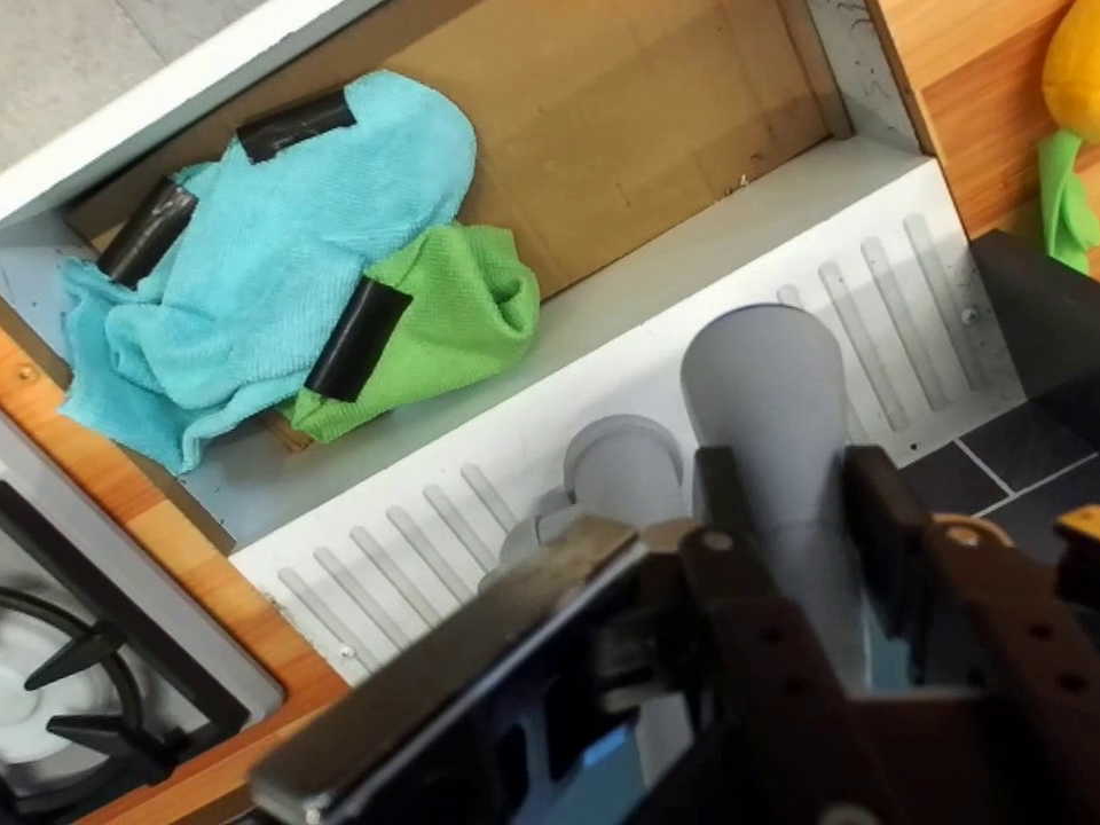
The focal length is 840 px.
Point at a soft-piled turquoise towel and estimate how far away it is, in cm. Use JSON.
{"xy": [197, 345], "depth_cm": 34.0}
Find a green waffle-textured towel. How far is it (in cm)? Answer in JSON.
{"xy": [468, 322], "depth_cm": 32.8}
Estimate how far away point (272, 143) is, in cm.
34.6
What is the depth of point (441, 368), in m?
0.344
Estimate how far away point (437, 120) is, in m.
0.353
